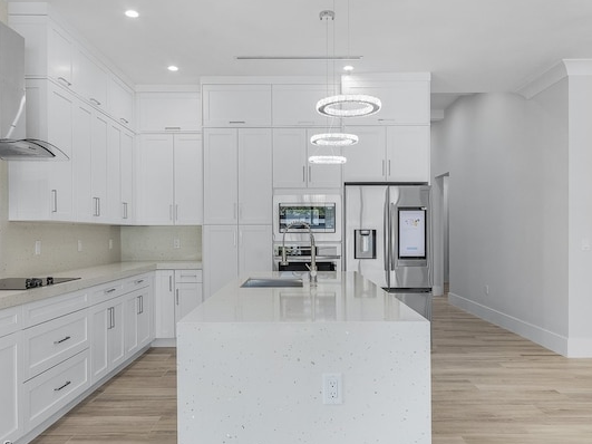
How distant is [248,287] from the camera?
2.78 metres

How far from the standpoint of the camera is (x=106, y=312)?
3.65 m

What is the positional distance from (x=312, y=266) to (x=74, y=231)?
9.06 feet

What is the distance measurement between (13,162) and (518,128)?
5.41 metres

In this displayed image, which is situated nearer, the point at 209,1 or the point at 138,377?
the point at 209,1

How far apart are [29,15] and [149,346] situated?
11.3 ft

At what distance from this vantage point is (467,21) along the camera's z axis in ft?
11.8

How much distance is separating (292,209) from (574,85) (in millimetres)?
3163

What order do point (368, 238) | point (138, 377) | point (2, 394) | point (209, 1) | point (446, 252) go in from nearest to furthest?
1. point (2, 394)
2. point (209, 1)
3. point (138, 377)
4. point (368, 238)
5. point (446, 252)

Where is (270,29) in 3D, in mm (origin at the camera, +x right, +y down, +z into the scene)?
(-217, -1629, 3729)

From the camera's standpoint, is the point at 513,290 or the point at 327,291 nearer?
the point at 327,291

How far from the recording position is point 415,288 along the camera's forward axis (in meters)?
4.77

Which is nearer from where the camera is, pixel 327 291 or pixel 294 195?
pixel 327 291

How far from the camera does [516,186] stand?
5509mm

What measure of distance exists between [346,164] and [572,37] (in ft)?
7.69

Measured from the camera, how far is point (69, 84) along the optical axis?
3.58 metres

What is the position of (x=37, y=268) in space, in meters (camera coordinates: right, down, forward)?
(-2.16, 0.39, 3.65)

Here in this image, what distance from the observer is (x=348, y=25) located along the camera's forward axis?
3.63 meters

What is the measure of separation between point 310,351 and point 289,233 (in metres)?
2.98

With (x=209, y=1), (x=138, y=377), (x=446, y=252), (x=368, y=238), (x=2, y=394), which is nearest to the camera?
(x=2, y=394)

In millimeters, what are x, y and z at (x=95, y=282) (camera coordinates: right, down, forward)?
(-1566, 474, 3422)

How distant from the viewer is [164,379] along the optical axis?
152 inches

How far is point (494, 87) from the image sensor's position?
5.40m
